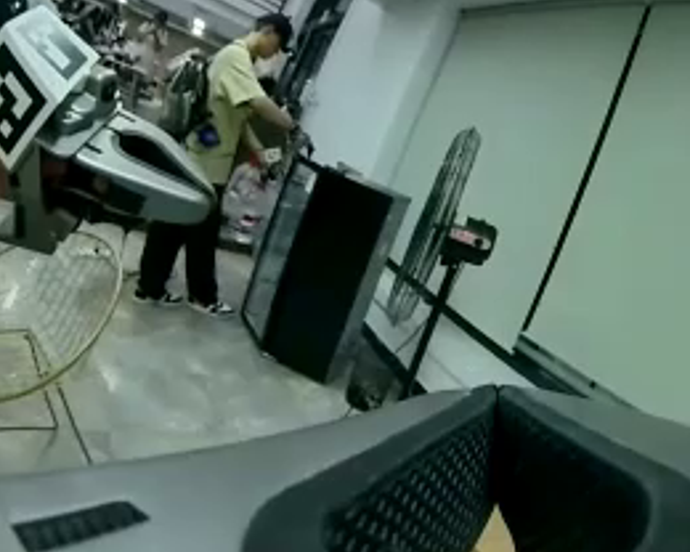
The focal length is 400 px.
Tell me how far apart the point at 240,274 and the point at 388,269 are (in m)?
1.102

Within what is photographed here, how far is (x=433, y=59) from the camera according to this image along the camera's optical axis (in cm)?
282.5

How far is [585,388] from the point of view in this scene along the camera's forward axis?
153.2 centimetres

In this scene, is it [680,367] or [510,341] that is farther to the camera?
[510,341]

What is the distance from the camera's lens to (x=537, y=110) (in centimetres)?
191.3

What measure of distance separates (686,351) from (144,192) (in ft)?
5.456

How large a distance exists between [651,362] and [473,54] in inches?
91.92

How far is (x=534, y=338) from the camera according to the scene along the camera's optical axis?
1.799m

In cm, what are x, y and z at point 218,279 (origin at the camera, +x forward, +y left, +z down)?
(295.8, 87.1, 3.8)

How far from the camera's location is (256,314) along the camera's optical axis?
8.184 feet

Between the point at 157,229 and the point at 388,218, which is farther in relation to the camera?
the point at 157,229

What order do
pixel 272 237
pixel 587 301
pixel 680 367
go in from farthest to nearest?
1. pixel 272 237
2. pixel 587 301
3. pixel 680 367

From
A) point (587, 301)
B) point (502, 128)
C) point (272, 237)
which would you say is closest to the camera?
point (587, 301)

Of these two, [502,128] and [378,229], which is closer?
[378,229]

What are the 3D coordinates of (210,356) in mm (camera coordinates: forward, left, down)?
(2118, 666, 399)

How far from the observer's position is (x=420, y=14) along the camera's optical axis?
291.5cm

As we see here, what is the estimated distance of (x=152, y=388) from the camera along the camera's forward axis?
69.21 inches

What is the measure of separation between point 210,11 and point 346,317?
7.744 metres

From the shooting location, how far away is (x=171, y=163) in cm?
33.0

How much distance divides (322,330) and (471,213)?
3.506 feet

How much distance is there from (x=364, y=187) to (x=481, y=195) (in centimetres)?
78.2

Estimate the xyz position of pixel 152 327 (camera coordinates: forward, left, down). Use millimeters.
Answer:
(2164, 985, 275)

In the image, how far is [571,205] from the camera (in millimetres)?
1671
